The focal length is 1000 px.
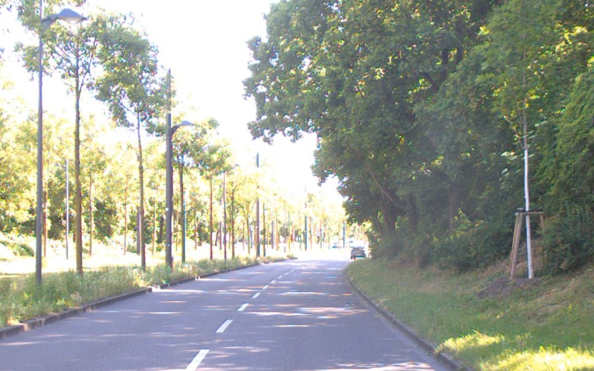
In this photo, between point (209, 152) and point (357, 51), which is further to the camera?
point (209, 152)

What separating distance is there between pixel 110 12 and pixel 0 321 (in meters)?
11.7

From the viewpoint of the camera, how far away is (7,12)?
17226 millimetres

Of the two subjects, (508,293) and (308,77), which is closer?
(508,293)

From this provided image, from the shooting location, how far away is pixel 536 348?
468 inches

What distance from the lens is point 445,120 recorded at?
23.5 m

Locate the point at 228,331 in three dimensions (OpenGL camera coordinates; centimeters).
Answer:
(-121, -247, -1768)

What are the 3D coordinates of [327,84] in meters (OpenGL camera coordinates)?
(0.99, 3.12, -32.80)

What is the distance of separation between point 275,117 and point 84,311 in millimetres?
18672

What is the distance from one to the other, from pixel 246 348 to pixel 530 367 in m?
5.69

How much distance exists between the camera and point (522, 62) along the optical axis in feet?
63.7

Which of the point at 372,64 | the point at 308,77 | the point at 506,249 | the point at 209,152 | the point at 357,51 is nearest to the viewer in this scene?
the point at 506,249

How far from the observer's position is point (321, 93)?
119ft

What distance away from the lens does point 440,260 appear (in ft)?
87.4

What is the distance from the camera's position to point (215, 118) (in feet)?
155

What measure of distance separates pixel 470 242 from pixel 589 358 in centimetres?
1440

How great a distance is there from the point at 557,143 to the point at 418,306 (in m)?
4.01

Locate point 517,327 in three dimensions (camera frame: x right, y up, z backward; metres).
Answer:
(3.19, -1.97, -14.43)

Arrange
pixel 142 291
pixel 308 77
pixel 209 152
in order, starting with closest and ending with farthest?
pixel 142 291 < pixel 308 77 < pixel 209 152

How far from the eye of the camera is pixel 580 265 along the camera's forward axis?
18.3 meters

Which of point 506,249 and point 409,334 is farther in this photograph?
point 506,249

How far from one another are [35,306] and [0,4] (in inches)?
205

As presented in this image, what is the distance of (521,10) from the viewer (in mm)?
19353
